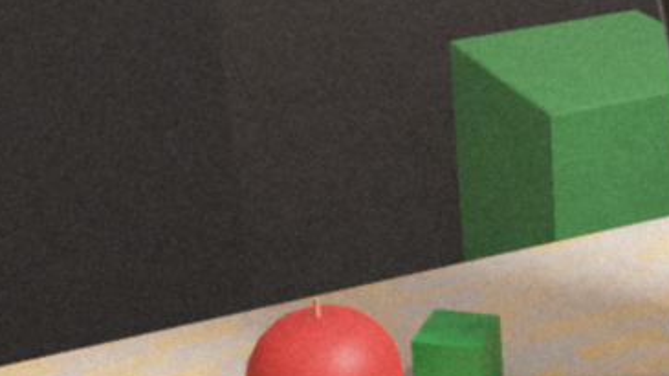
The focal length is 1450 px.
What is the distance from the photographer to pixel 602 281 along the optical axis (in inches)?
35.23

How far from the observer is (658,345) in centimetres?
81.4

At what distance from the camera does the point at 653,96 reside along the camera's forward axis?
2.030 metres

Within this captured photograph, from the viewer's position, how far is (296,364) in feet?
2.331
